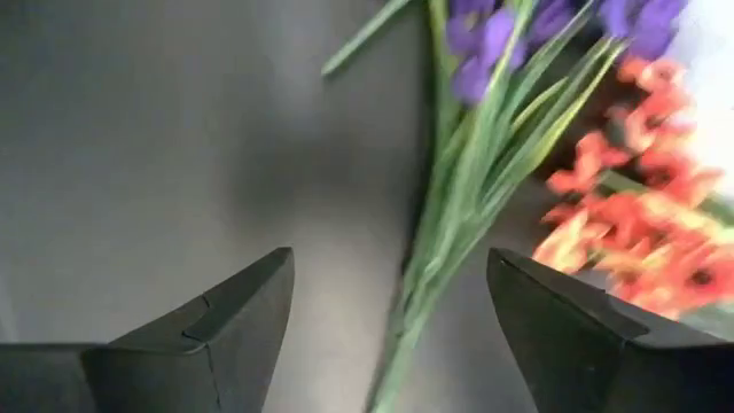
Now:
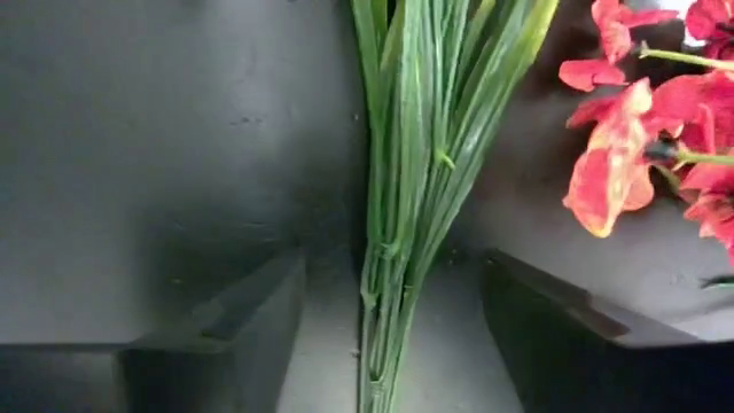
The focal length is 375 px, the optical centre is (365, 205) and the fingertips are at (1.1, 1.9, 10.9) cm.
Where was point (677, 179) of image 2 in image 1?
[596, 261]
